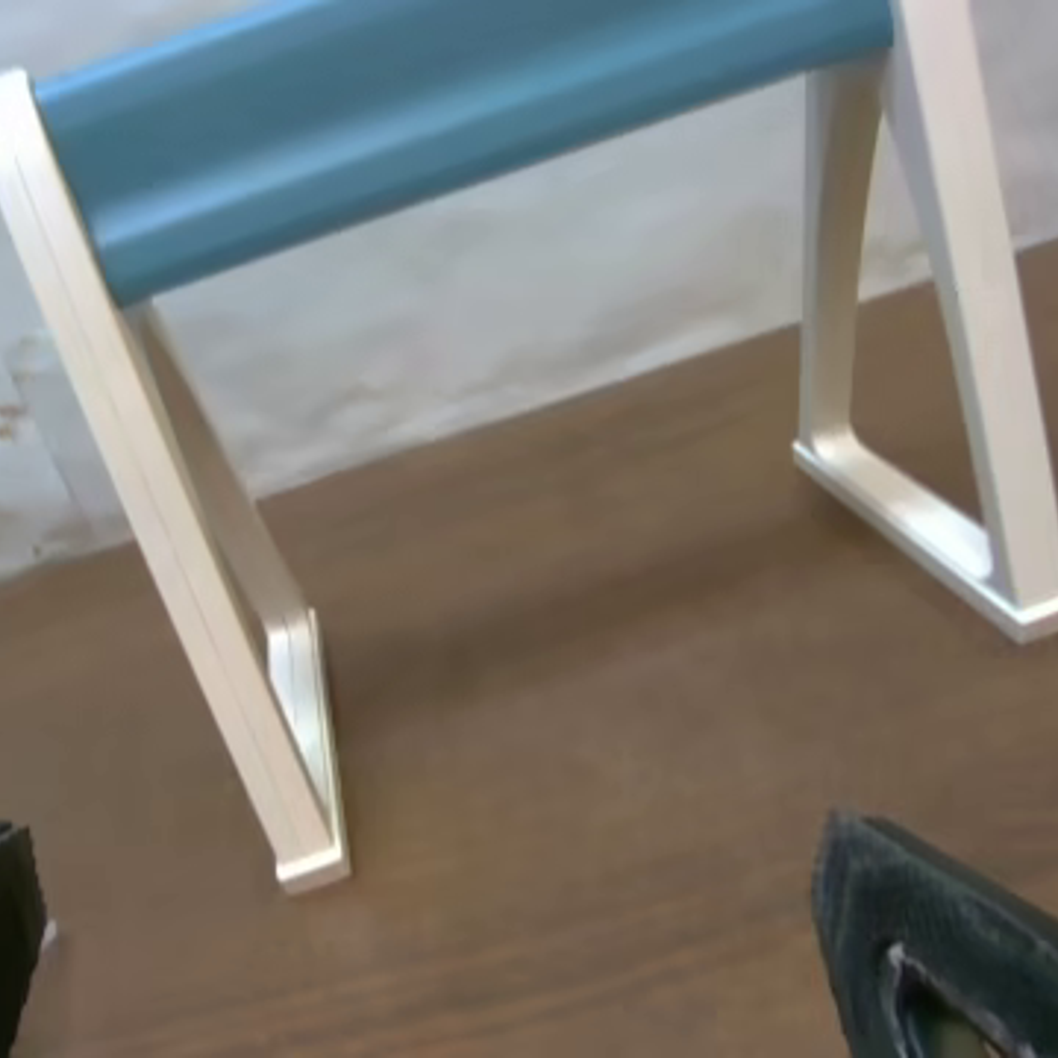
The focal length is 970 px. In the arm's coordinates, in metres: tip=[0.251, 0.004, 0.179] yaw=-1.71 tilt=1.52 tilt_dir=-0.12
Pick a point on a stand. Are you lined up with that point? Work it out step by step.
Stand: pixel (436, 104)
Going straight down, the gripper lands: below the image
Offset right in the image ≈ 0.007 m
Offset up in the image ≈ 0.253 m
Image right, in the arm's axes = (cos(yaw), sin(yaw)) = (cos(-1.71), sin(-1.71)) = (-0.139, -0.990)
Image up, in the arm's axes = (-sin(yaw), cos(yaw)) = (0.990, -0.139)
Move = offset right × image right + offset up × image up = 0.007 × (-0.139, -0.990) + 0.253 × (0.990, -0.139) = (0.249, -0.042) m
Goal = tip + move = (0.251, 0.004) + (0.249, -0.042) = (0.500, -0.038) m
Distance to move = √(0.249² + (-0.042)²) = 0.253 m
Lined up (within 0.02 m)? 0.253 ≥ 0.02, so no
